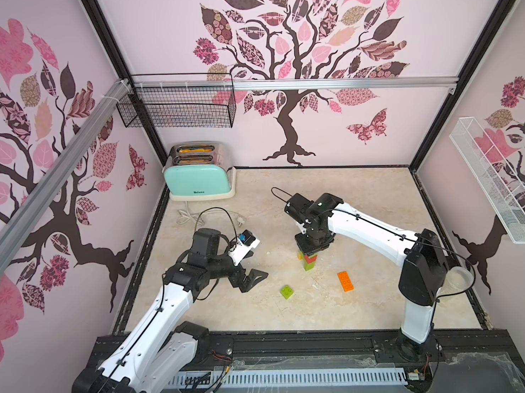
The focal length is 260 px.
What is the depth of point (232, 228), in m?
0.627
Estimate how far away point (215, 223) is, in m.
1.044
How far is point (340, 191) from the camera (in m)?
1.148
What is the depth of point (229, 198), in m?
1.110
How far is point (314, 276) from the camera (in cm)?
90.0
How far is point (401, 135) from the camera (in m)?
1.147
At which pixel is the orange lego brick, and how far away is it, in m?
(347, 284), 0.878 m
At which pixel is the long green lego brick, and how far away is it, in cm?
(309, 267), 90.4 cm
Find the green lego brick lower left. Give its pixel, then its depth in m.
(287, 291), 0.853 m
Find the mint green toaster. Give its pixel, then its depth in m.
(200, 167), 1.010 m
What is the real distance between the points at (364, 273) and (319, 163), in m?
0.566
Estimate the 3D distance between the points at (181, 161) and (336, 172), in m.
0.692
